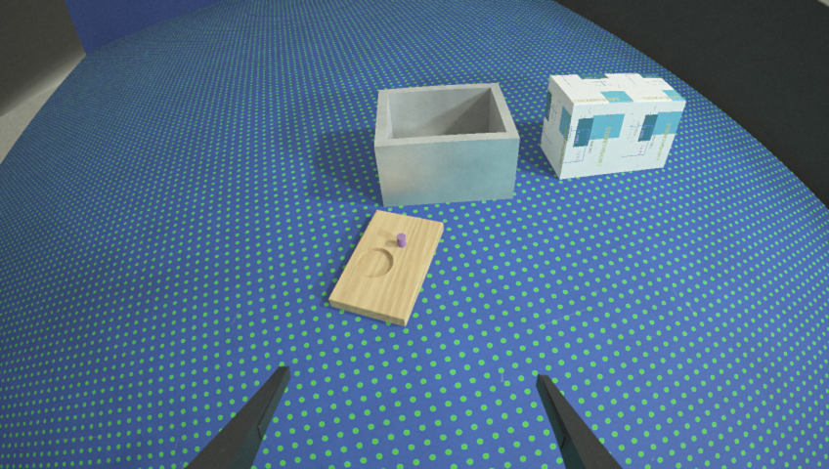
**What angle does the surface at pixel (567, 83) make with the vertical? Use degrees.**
90°.

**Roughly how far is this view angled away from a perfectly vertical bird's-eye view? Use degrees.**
43°.

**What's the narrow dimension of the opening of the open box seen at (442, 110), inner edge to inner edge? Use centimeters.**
7.5cm.

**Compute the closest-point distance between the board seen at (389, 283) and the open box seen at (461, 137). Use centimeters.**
1.3cm.

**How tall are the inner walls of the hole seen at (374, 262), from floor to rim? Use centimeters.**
0.4cm.

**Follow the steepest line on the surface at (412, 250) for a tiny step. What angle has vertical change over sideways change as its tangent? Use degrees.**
0°.

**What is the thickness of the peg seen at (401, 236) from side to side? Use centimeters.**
0.7cm.

